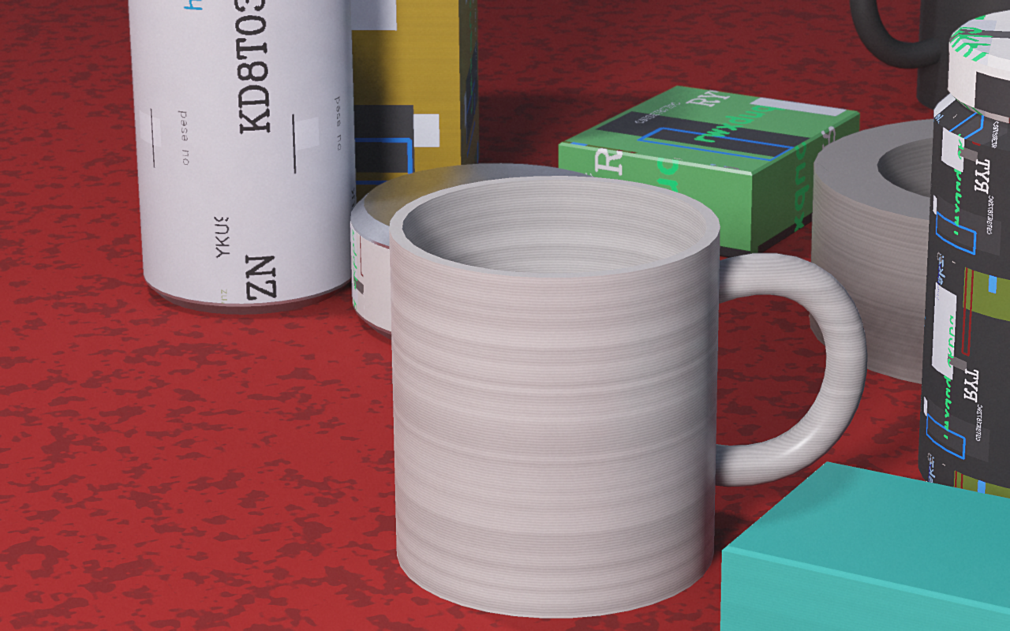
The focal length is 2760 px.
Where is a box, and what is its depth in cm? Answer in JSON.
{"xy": [719, 157], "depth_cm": 87.7}
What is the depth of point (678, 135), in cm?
90.1
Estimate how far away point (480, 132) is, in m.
1.012
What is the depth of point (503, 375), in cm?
61.4
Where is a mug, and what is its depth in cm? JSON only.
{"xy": [580, 390], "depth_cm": 61.4}
